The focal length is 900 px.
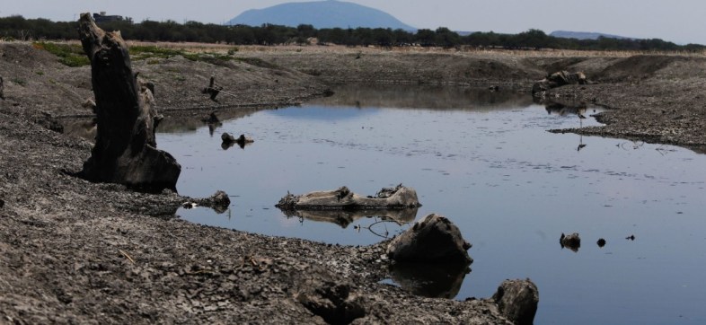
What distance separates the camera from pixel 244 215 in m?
28.0

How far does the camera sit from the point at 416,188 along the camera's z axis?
110 ft

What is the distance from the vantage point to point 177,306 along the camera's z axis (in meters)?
16.0

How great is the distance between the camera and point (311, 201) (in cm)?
2922

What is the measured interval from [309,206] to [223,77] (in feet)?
150

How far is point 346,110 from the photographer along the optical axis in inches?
2574

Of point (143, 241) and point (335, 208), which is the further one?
point (335, 208)

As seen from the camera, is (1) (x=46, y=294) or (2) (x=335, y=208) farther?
(2) (x=335, y=208)

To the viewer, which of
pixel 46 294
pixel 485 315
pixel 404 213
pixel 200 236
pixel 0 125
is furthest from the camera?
pixel 0 125

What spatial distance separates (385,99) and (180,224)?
52979mm

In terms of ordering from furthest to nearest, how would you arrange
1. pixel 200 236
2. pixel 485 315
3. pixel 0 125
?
pixel 0 125
pixel 200 236
pixel 485 315

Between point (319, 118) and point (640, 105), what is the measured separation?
912 inches

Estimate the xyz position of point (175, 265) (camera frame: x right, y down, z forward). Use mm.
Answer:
(-3597, 2086, 18219)

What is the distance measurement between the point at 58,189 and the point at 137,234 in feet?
19.6

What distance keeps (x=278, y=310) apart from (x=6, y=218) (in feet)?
23.6

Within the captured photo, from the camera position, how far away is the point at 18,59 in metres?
61.6

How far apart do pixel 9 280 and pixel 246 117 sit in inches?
1755

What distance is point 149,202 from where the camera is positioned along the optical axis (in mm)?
27891

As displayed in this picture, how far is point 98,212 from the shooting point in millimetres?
23766

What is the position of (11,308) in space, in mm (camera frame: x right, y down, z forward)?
(-4930, 2106, 12961)

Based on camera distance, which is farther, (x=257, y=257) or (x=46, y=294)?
(x=257, y=257)

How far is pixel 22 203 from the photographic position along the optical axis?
22.6 m

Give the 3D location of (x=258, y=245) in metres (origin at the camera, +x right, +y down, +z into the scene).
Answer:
(-2.31, 2.02, 21.88)
